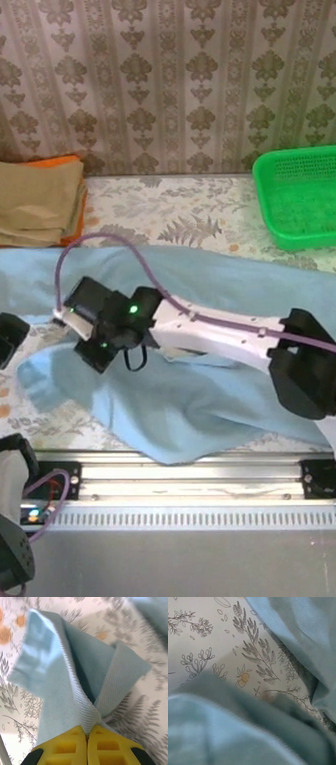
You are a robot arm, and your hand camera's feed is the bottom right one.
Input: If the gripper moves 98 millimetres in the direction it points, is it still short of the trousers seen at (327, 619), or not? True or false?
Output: True.
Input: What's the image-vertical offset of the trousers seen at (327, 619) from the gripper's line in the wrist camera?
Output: 6 millimetres up.
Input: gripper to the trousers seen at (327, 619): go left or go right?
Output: Right.
